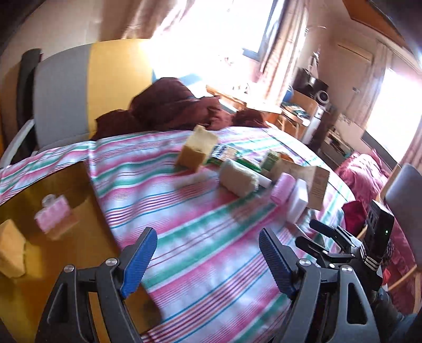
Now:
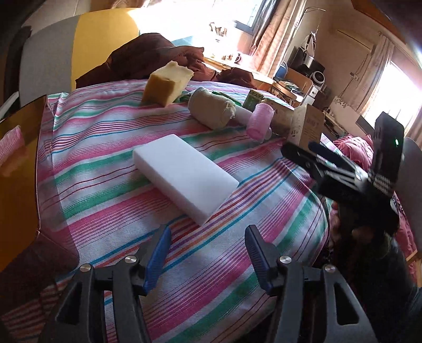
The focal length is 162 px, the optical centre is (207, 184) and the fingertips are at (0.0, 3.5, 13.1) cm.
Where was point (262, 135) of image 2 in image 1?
[281, 202]
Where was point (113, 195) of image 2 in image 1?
[179, 269]
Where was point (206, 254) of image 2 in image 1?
[243, 300]
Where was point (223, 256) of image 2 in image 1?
[253, 300]
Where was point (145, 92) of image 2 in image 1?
[178, 159]
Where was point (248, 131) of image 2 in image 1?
[271, 197]
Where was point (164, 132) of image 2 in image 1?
[203, 205]
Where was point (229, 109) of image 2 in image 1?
[254, 183]
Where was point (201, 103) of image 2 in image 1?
[230, 176]
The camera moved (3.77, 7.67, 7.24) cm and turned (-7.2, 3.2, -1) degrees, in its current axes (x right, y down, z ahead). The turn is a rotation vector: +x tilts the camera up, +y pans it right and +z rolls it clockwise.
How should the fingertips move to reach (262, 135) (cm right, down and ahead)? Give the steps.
Match in image 1: (281, 202)
Lens distortion: too large to triangulate
Estimated depth ≈ 24.9 cm
Right of the camera ≈ 9.1 cm
Down from the camera ≈ -8.1 cm
Offset = (right, down, depth) - fingertips = (9.1, -8.1, 24.9) - (0.0, 3.5, 13.1) = (9.1, -11.6, 11.8) cm
Between the fingers? no
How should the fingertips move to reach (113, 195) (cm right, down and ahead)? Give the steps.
Match in image 1: (179, 269)
Lens distortion: too large to triangulate
Estimated depth ≈ 13.2 cm
Right of the camera ≈ -8.7 cm
Down from the camera ≈ 1.0 cm
Offset = (right, down, depth) - fingertips = (-8.7, 1.0, 13.2) - (0.0, 3.5, 13.1) = (-8.7, -2.5, 0.1) cm
Between the fingers? no
